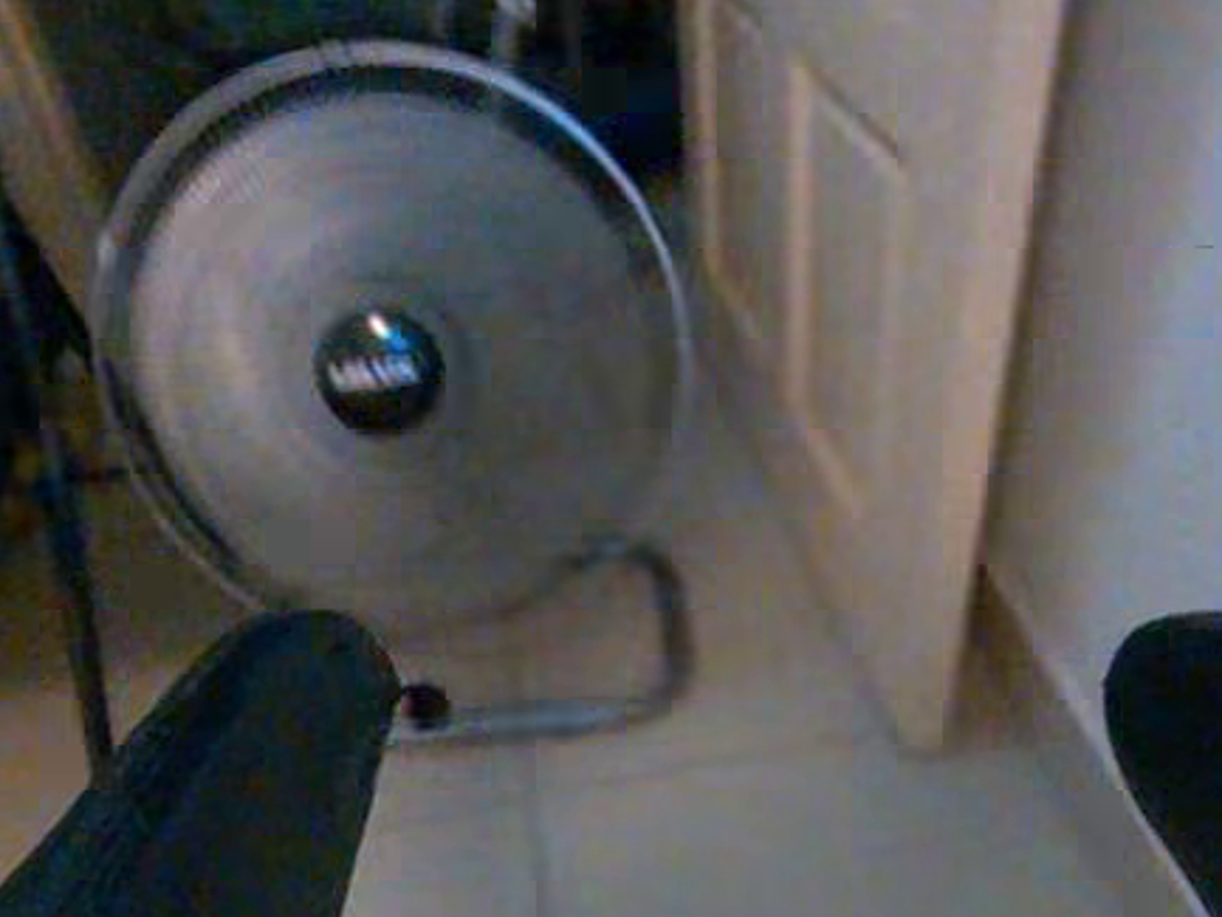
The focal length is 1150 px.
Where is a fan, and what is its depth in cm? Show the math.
Location: (393, 331)
Edge pixels: (103, 390), (690, 390)
Size in the image = 690 - 103 = 587 px
Physical size ≈ 43.4 cm
Depth = focal length * physical size / size in the image = 1150 * 43.4 / 587 = 85.0 cm
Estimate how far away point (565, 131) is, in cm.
80.1
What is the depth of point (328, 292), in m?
0.810
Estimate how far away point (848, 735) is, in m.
0.939
